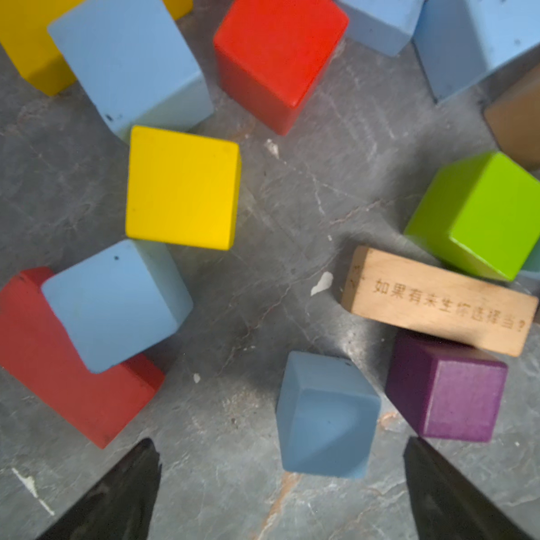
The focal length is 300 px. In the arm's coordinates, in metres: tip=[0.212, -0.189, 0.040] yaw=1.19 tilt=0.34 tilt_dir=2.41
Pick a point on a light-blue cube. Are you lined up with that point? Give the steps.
Light-blue cube: pixel (329, 400)
Spot straight below the gripper: (275, 408)
Gap right in the picture ≈ 0.017 m
Gap up in the picture ≈ 0.009 m
Picture right, in the arm's axes = (cos(yaw), sin(yaw)) = (cos(1.19), sin(1.19)) = (0.372, 0.928)
Picture up, in the arm's axes = (-sin(yaw), cos(yaw)) = (-0.928, 0.372)
Move = gap right × picture right + gap up × picture up = 0.017 × (0.372, 0.928) + 0.009 × (-0.928, 0.372) = (-0.002, 0.019) m
Target = tip + move = (0.212, -0.189) + (-0.002, 0.019) = (0.210, -0.170) m
Length of the move = √((-0.002)² + 0.019²) = 0.019 m
Lined up (within 0.02 m)? 0.019 < 0.02, so yes
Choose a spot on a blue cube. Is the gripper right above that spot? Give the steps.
Blue cube: pixel (119, 40)
Spot straight below the gripper: (275, 408)
Gap right in the picture ≈ -0.043 m
Gap up in the picture ≈ 0.110 m
Picture right, in the arm's axes = (cos(yaw), sin(yaw)) = (cos(1.19), sin(1.19)) = (0.372, 0.928)
Picture up, in the arm's axes = (-sin(yaw), cos(yaw)) = (-0.928, 0.372)
Move = gap right × picture right + gap up × picture up = -0.043 × (0.372, 0.928) + 0.110 × (-0.928, 0.372) = (-0.118, 0.001) m
Target = tip + move = (0.212, -0.189) + (-0.118, 0.001) = (0.094, -0.188) m
Length of the move = √((-0.118)² + 0.001²) = 0.118 m
Lined up (within 0.02 m)? 0.118 ≥ 0.02, so no
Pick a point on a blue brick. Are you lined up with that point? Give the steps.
Blue brick: pixel (470, 36)
Spot straight below the gripper: (275, 408)
Gap right in the picture ≈ 0.061 m
Gap up in the picture ≈ 0.118 m
Picture right, in the arm's axes = (cos(yaw), sin(yaw)) = (cos(1.19), sin(1.19)) = (0.372, 0.928)
Picture up, in the arm's axes = (-sin(yaw), cos(yaw)) = (-0.928, 0.372)
Move = gap right × picture right + gap up × picture up = 0.061 × (0.372, 0.928) + 0.118 × (-0.928, 0.372) = (-0.087, 0.101) m
Target = tip + move = (0.212, -0.189) + (-0.087, 0.101) = (0.125, -0.088) m
Length of the move = √((-0.087)² + 0.101²) = 0.133 m
Lined up (within 0.02 m)? 0.133 ≥ 0.02, so no
